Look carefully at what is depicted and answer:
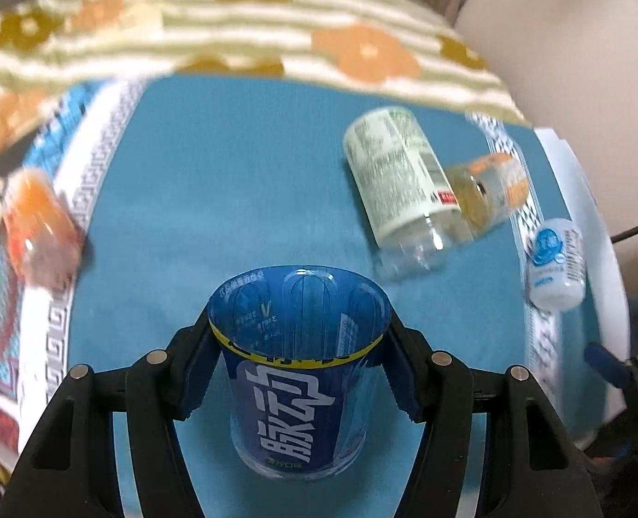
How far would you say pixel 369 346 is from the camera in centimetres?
8.0

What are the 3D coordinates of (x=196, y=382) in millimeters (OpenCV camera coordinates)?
(-37, 39, 76)

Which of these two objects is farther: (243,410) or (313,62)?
(313,62)

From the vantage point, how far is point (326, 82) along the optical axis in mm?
504

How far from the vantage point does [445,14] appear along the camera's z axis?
0.839 m

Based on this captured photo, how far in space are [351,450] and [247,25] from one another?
814 millimetres

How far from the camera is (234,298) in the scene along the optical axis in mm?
107

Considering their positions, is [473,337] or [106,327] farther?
[473,337]

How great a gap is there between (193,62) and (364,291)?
0.634 metres

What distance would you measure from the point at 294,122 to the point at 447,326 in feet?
0.726

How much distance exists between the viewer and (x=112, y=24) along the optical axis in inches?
18.02

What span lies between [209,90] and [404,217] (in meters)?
0.226

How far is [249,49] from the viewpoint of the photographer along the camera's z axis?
501 millimetres

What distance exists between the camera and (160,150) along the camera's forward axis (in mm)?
205

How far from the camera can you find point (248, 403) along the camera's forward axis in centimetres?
8.3

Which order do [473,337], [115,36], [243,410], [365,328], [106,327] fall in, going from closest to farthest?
1. [243,410]
2. [365,328]
3. [106,327]
4. [473,337]
5. [115,36]

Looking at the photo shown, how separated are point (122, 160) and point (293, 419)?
24.1cm

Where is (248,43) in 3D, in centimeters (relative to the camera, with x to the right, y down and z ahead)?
(-15.9, -49.6, 50.5)

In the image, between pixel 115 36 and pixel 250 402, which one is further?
pixel 115 36

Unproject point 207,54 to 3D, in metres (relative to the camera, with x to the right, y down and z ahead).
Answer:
(-0.245, -0.456, 0.479)

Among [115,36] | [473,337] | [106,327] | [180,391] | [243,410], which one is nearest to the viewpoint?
[180,391]

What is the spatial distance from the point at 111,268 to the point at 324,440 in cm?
18.6

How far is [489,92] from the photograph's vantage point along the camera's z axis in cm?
57.3
